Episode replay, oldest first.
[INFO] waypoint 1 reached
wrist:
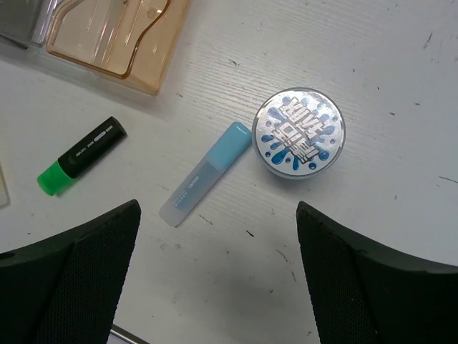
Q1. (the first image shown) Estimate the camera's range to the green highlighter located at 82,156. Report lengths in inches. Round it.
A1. approximately 11 inches

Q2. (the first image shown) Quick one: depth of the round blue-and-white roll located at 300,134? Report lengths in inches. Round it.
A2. approximately 8 inches

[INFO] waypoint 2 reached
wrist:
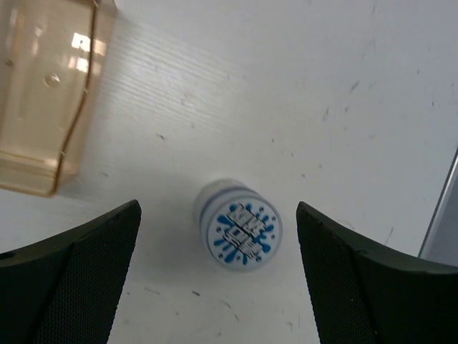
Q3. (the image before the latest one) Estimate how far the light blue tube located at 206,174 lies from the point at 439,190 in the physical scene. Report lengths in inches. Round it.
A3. approximately 8 inches

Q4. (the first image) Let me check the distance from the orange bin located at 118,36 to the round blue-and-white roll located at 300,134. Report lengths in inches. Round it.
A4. approximately 9 inches

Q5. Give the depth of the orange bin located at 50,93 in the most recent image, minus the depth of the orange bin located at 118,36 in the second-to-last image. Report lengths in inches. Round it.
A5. -2 inches

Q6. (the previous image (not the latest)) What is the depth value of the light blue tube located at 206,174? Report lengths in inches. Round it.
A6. approximately 10 inches

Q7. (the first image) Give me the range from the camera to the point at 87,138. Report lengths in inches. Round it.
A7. approximately 11 inches

